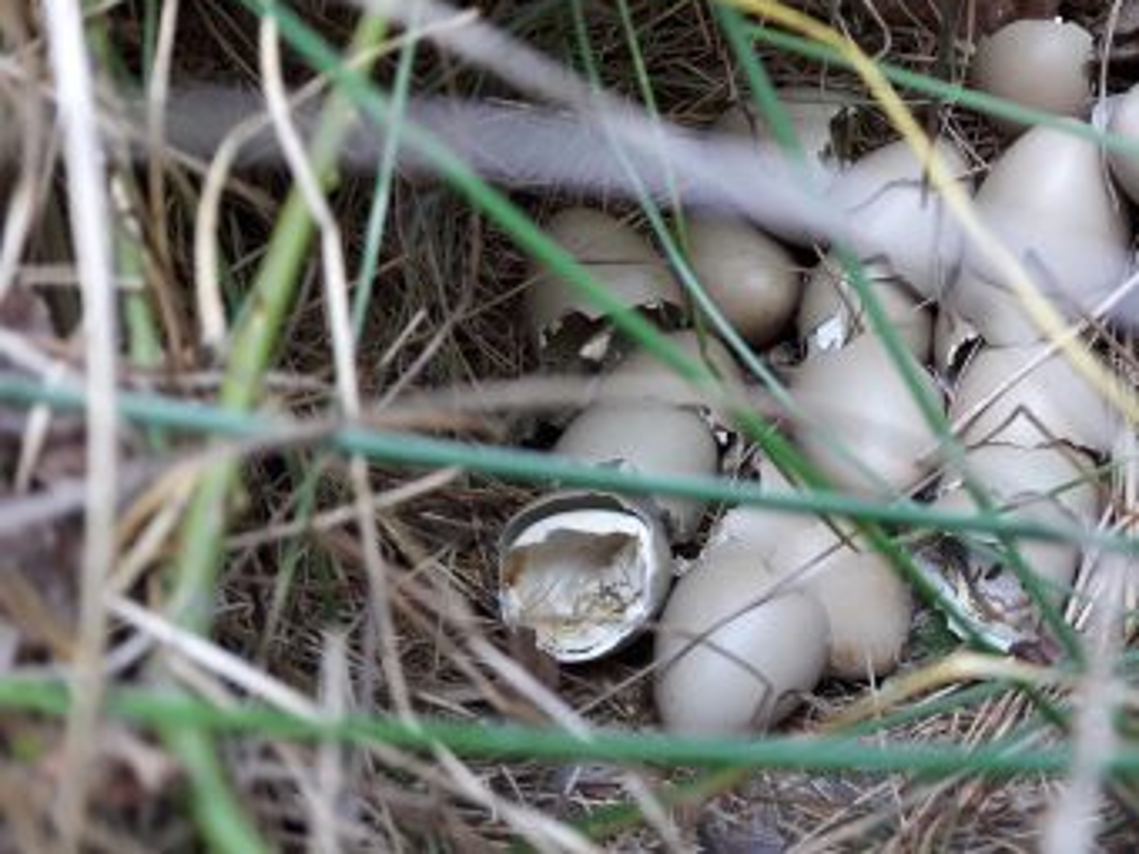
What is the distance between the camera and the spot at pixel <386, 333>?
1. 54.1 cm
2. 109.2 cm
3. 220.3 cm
1.
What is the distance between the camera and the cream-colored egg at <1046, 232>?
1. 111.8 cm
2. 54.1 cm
2.
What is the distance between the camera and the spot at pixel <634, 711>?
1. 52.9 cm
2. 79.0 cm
1.
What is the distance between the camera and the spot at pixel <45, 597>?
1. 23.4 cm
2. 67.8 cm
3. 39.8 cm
3.
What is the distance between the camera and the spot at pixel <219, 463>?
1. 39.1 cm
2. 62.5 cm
1.
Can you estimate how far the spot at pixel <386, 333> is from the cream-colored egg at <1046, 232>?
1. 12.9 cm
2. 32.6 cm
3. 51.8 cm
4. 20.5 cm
1.
